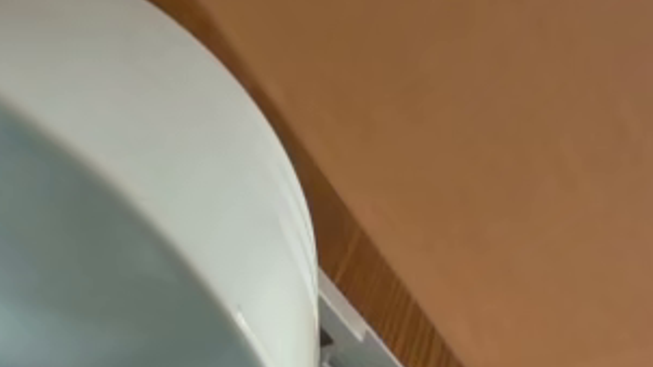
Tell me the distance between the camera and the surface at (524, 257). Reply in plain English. Somewhere near 17.5 inches.
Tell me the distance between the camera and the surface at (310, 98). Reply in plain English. Somewhere near 16.6 inches.
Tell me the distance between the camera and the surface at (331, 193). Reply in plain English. Somewhere near 17.8 inches.
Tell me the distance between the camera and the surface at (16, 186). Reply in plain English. Somewhere near 5.1 inches.
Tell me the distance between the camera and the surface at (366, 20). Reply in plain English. Somewhere near 15.0 inches.
